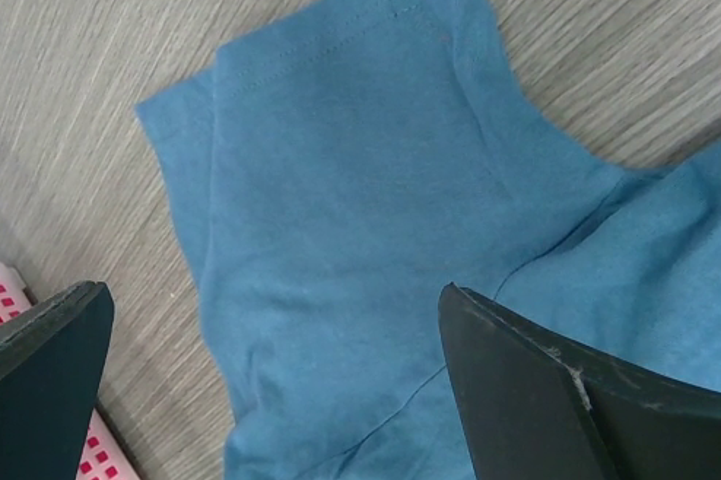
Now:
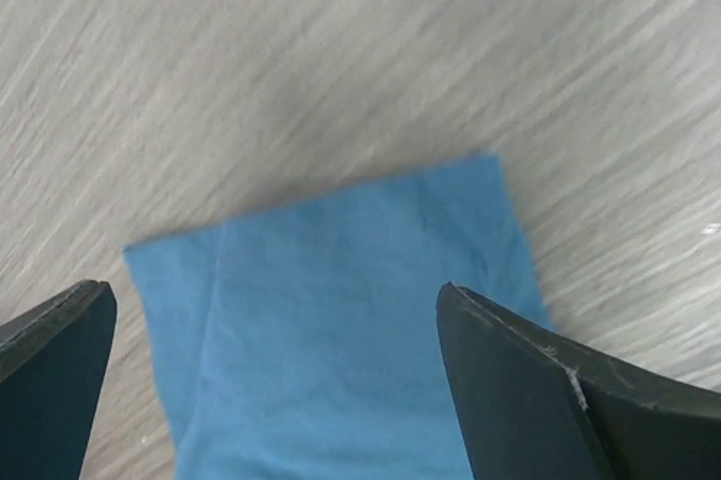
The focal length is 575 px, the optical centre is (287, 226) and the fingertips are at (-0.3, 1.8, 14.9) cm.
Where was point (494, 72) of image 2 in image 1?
out of view
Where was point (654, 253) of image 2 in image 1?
out of view
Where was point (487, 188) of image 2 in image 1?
out of view
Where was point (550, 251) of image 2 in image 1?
[511, 15]
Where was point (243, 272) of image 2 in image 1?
[236, 98]
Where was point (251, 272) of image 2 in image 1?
[244, 96]
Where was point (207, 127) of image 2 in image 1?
out of view
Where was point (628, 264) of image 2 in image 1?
[584, 11]
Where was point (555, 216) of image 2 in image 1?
out of view
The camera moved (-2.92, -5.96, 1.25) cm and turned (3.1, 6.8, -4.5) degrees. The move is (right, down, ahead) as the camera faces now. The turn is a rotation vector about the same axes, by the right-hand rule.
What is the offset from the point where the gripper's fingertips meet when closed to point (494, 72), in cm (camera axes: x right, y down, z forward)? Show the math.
Same point in image 1: out of view, so can't triangulate
Depth ≈ 17.9 cm
Right of the camera = (x - centre x) * depth / focal length = (494 - 287) * 17.9 / 575 = 6.4 cm
Down from the camera = (y - centre y) * depth / focal length = (72 - 226) * 17.9 / 575 = -4.8 cm
From the fingertips = (right, down, depth) - fingertips = (6.4, -4.8, 17.9) - (-0.3, 1.8, 14.9) = (6.7, -6.6, 3.0) cm
Between the fingers? no
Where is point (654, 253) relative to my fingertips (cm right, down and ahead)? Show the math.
Same point in image 1: out of view, so can't triangulate
Depth ≈ 16.5 cm
Right of the camera ≈ 10.7 cm
Down from the camera ≈ 0.8 cm
From the fingertips = (right, down, depth) - fingertips = (10.7, 0.8, 16.5) - (-0.3, 1.8, 14.9) = (11.0, -1.0, 1.6) cm
Between the fingers? no
